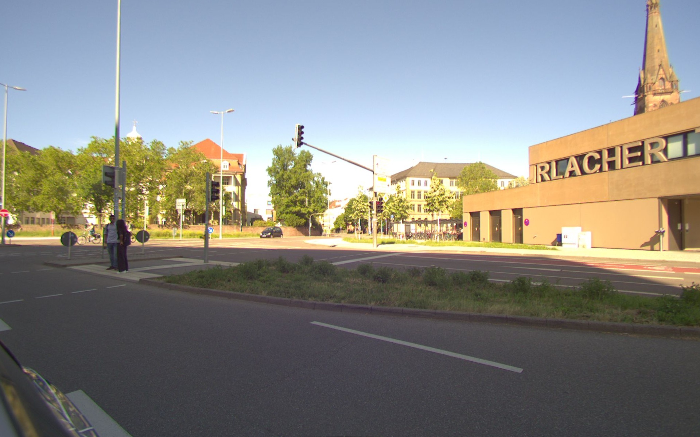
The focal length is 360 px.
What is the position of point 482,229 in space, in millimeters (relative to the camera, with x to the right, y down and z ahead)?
(12867, 1085, 33996)

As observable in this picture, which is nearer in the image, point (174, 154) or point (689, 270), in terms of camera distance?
point (689, 270)

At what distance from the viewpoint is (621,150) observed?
21543 mm

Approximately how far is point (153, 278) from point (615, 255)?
62.9ft

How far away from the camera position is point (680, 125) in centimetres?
1848

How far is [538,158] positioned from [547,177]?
1.68 meters

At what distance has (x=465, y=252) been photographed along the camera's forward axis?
20.2m

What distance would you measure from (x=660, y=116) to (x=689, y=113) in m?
1.26

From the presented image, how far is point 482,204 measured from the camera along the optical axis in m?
34.0

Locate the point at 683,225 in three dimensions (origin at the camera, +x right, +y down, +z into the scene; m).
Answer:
(18.51, 0.47, 19.86)

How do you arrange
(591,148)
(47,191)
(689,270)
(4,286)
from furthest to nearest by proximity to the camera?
(47,191) > (591,148) > (689,270) > (4,286)

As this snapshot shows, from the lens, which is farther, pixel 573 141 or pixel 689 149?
pixel 573 141

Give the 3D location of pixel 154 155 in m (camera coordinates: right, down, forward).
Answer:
(-37.88, -11.98, 72.40)

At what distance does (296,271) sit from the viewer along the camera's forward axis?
33.1 ft

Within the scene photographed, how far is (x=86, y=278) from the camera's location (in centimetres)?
1044

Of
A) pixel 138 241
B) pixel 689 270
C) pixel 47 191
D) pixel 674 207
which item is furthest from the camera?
pixel 47 191

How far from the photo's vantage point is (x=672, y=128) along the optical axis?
1883cm

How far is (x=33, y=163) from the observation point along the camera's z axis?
65809 mm

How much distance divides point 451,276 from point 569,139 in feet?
73.8

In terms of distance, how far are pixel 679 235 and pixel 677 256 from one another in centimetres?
455

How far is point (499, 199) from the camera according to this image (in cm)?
3177

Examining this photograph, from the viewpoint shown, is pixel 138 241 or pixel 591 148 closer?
pixel 138 241

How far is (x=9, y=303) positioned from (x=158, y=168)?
229 feet
